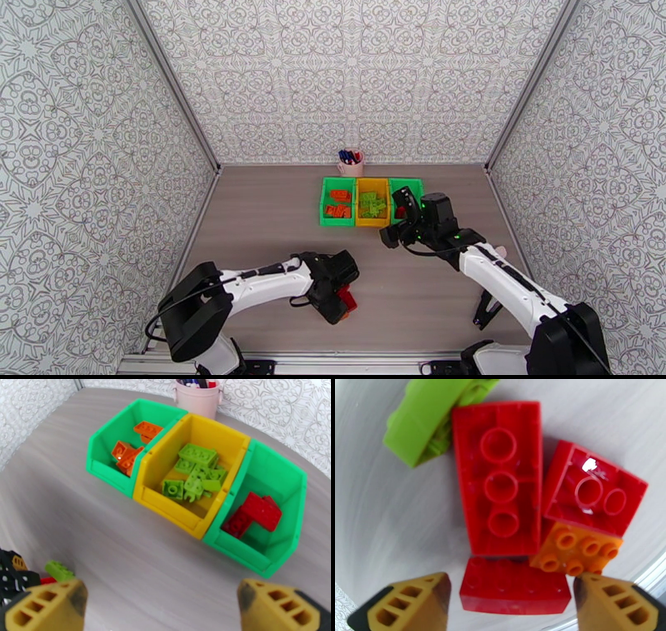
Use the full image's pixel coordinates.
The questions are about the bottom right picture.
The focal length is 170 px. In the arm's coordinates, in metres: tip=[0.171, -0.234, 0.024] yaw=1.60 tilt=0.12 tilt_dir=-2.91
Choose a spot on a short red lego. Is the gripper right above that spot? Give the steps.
Short red lego: at (515, 586)
Where the gripper would land: (512, 584)
Error right in the picture ≈ 0.002 m
Error up in the picture ≈ 0.001 m
Picture right, in the arm's axes = (cos(yaw), sin(yaw)) = (cos(1.60), sin(1.60)) = (-0.029, 1.000)
Picture up, in the arm's axes = (-sin(yaw), cos(yaw)) = (-1.000, -0.029)
Move = error right · picture right + error up · picture up = 0.002 · (-0.029, 1.000) + 0.001 · (-1.000, -0.029) = (-0.001, 0.002) m
Target = tip + move = (0.171, -0.234) + (-0.001, 0.002) = (0.170, -0.232) m
Length of the move = √((-0.001)² + 0.002²) = 0.002 m
Lined up (within 0.02 m)? 0.002 < 0.02, so yes
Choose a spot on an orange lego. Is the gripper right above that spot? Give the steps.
Orange lego: at (576, 551)
Where the gripper would land: (512, 584)
Error right in the picture ≈ 0.034 m
Error up in the picture ≈ 0.023 m
Picture right, in the arm's axes = (cos(yaw), sin(yaw)) = (cos(1.60), sin(1.60)) = (-0.029, 1.000)
Picture up, in the arm's axes = (-sin(yaw), cos(yaw)) = (-1.000, -0.029)
Move = error right · picture right + error up · picture up = 0.034 · (-0.029, 1.000) + 0.023 · (-1.000, -0.029) = (-0.024, 0.033) m
Target = tip + move = (0.171, -0.234) + (-0.024, 0.033) = (0.147, -0.201) m
Length of the move = √((-0.024)² + 0.033²) = 0.041 m
Lined up (within 0.02 m)? 0.041 ≥ 0.02, so no
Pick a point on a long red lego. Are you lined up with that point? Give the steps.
Long red lego: at (500, 479)
Where the gripper would land: (512, 584)
Error right in the picture ≈ -0.006 m
Error up in the picture ≈ 0.060 m
Picture right, in the arm's axes = (cos(yaw), sin(yaw)) = (cos(1.60), sin(1.60)) = (-0.029, 1.000)
Picture up, in the arm's axes = (-sin(yaw), cos(yaw)) = (-1.000, -0.029)
Move = error right · picture right + error up · picture up = -0.006 · (-0.029, 1.000) + 0.060 · (-1.000, -0.029) = (-0.060, -0.008) m
Target = tip + move = (0.171, -0.234) + (-0.060, -0.008) = (0.111, -0.242) m
Length of the move = √((-0.060)² + (-0.008)²) = 0.061 m
Lined up (within 0.02 m)? 0.061 ≥ 0.02, so no
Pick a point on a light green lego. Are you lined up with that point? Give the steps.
Light green lego: at (424, 418)
Where the gripper would land: (512, 584)
Error right in the picture ≈ -0.032 m
Error up in the picture ≈ 0.085 m
Picture right, in the arm's axes = (cos(yaw), sin(yaw)) = (cos(1.60), sin(1.60)) = (-0.029, 1.000)
Picture up, in the arm's axes = (-sin(yaw), cos(yaw)) = (-1.000, -0.029)
Move = error right · picture right + error up · picture up = -0.032 · (-0.029, 1.000) + 0.085 · (-1.000, -0.029) = (-0.084, -0.034) m
Target = tip + move = (0.171, -0.234) + (-0.084, -0.034) = (0.087, -0.268) m
Length of the move = √((-0.084)² + (-0.034)²) = 0.091 m
Lined up (within 0.02 m)? 0.091 ≥ 0.02, so no
